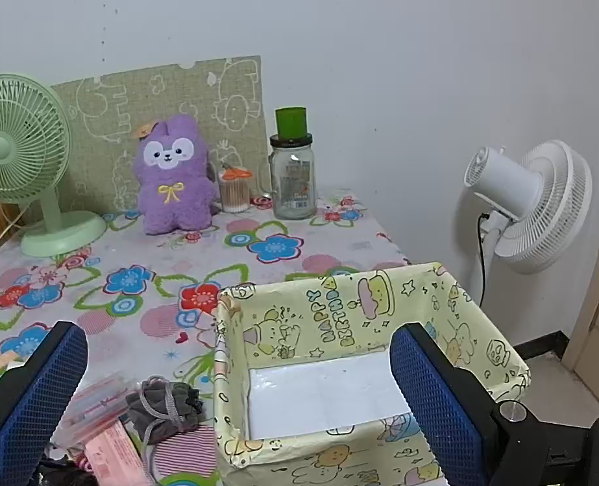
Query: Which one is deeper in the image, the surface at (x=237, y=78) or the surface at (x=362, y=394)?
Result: The surface at (x=237, y=78).
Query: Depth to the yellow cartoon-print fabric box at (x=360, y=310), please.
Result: ~34.3 centimetres.
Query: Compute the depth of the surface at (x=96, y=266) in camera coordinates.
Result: ~56.1 centimetres.
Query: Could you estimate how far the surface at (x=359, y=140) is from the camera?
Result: ~80.1 centimetres.
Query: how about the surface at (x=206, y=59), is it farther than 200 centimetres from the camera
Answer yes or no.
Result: No.
